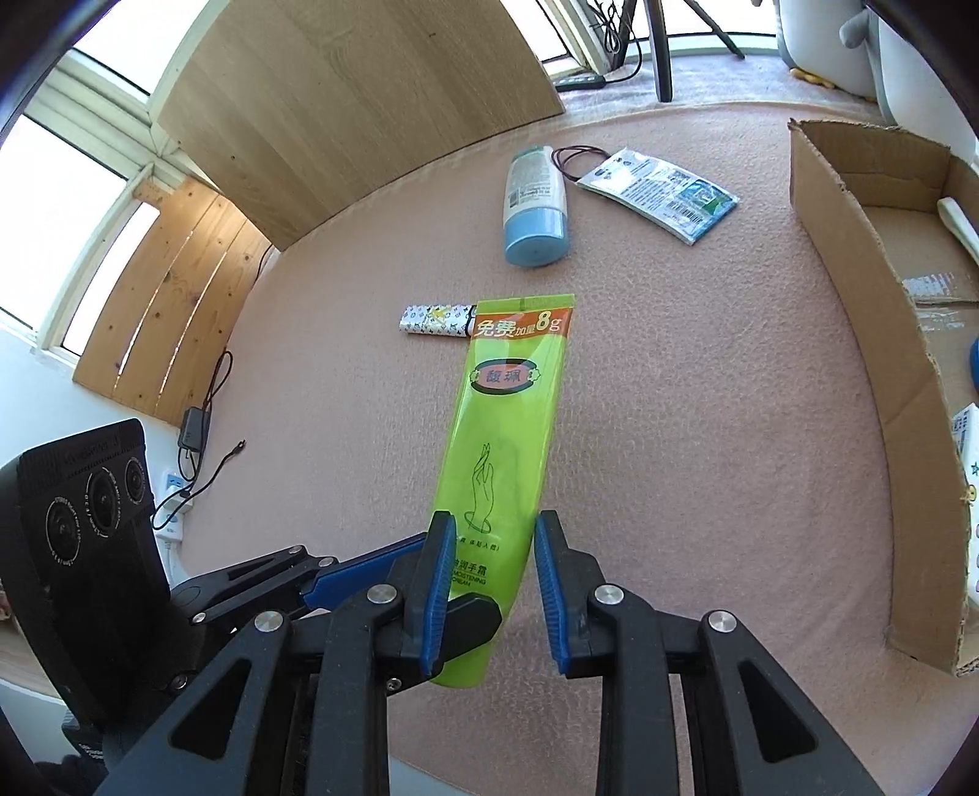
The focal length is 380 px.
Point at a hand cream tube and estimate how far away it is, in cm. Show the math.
Pixel: (508, 417)
Endpoints: (448, 439), (546, 458)
Size in pixels = √((546 − 448)² + (458 − 439)²) = 100 px
Real size ≈ 3.3 cm
Depth = focal length × real size ÷ size in pixels = 380 × 3.3 ÷ 100 = 12.5 cm
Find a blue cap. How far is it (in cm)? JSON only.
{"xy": [536, 239], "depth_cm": 21.1}
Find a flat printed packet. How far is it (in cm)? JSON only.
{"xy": [664, 190], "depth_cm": 19.5}
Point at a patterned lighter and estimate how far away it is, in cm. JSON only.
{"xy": [436, 320], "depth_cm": 25.2}
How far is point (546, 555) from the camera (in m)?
0.093
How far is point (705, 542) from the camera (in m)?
0.138
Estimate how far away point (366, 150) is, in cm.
38.1
